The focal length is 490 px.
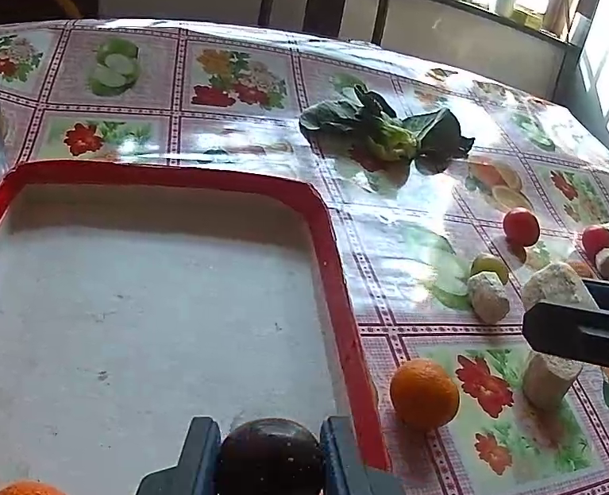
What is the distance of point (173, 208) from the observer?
31.0cm

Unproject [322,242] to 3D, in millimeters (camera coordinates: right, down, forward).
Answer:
(11, -3, 298)

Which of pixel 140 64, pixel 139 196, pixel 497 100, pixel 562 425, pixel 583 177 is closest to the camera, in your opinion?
pixel 562 425

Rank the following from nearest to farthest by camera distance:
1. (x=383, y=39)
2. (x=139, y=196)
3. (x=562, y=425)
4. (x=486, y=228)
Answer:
(x=562, y=425)
(x=139, y=196)
(x=486, y=228)
(x=383, y=39)

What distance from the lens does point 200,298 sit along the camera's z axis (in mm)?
261

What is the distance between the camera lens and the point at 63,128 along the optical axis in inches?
14.74

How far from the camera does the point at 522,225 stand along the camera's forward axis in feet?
1.255

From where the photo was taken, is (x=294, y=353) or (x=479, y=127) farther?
(x=479, y=127)

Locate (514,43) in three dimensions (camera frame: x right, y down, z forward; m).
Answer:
(0.817, -0.805, 1.657)

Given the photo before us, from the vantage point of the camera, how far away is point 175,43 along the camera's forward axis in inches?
18.59

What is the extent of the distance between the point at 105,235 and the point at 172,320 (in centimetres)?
8.2

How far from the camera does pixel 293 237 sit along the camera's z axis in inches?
12.57

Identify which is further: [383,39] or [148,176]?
[383,39]

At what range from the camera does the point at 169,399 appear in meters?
0.207

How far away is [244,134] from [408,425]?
29.0 centimetres

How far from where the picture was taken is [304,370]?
23.8cm

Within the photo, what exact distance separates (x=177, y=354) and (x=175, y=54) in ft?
1.150

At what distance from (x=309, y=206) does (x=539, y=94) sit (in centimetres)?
186.4

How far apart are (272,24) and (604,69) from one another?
121.1 centimetres

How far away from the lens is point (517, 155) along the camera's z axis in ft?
1.701

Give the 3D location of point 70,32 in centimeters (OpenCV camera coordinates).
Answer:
(-23.7, -23.1, 43.4)

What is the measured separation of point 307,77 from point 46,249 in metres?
0.343

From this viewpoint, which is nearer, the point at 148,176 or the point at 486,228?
the point at 148,176
